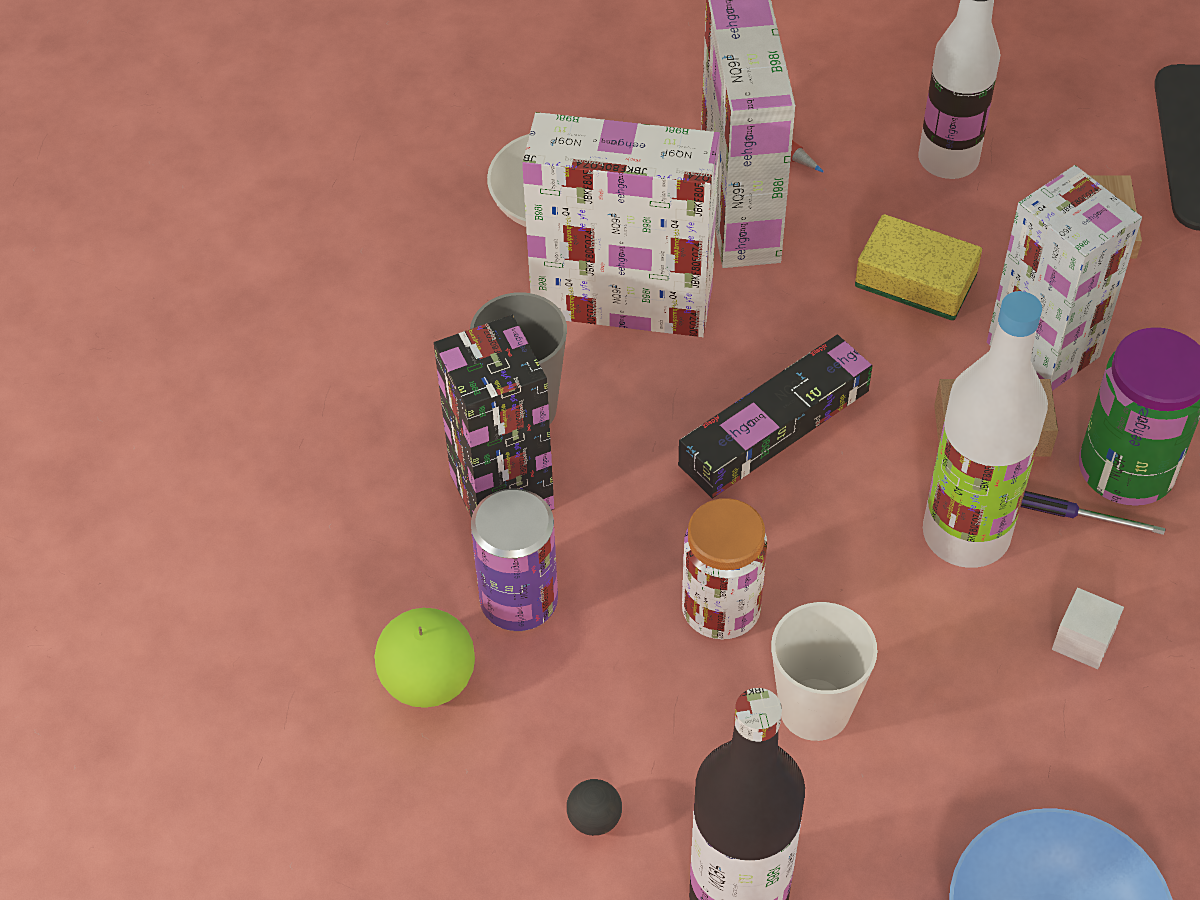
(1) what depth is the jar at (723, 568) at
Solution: Approximately 1.59 m.
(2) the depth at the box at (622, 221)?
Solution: The depth is 1.76 m.
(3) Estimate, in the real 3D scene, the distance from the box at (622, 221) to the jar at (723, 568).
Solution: approx 0.34 m
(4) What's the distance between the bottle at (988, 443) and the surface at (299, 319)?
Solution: About 0.67 m.
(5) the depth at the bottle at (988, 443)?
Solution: The camera is 1.58 m from the bottle at (988, 443).
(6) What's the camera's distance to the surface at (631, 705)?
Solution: Looks like 1.65 m.
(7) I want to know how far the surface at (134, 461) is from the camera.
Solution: Its depth is about 1.80 m.
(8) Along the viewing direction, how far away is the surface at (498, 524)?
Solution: I'd estimate 1.61 m.
